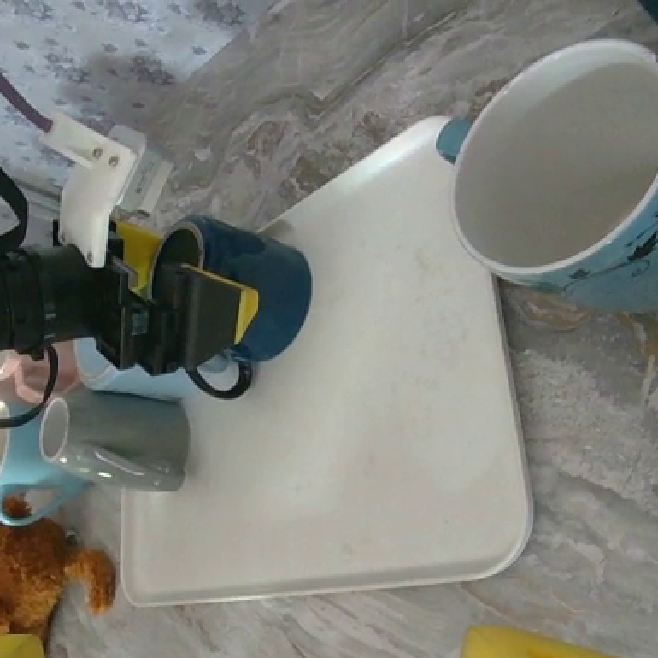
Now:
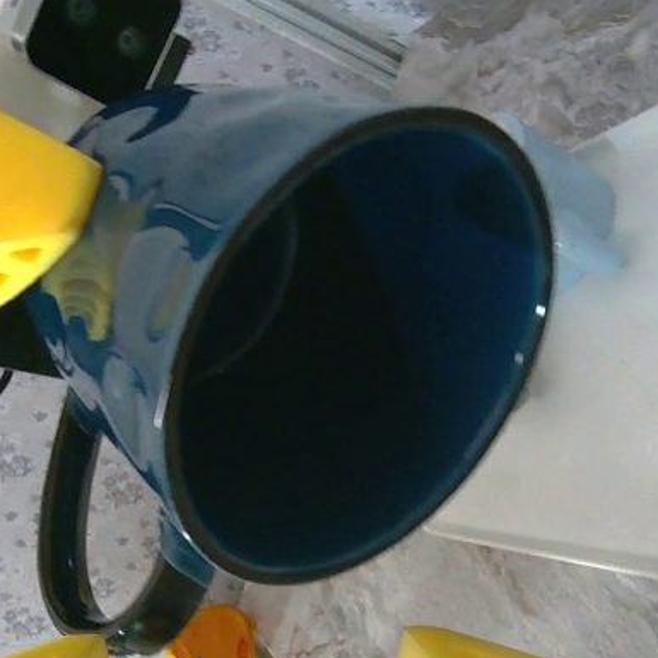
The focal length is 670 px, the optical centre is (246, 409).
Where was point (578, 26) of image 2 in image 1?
[178, 186]
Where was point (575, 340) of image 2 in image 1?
[210, 427]
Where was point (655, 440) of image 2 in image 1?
[265, 494]
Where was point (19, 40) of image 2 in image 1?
moved
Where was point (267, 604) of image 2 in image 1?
out of view
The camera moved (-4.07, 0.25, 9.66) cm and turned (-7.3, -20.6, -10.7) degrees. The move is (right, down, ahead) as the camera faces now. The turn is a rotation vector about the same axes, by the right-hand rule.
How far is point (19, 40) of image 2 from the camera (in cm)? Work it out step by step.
Same point in image 1: it moved, so can't triangulate
Estimated depth ~ 18.9 cm
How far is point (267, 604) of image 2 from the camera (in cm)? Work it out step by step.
Same point in image 1: out of view, so can't triangulate
Estimated depth ~ 71.4 cm
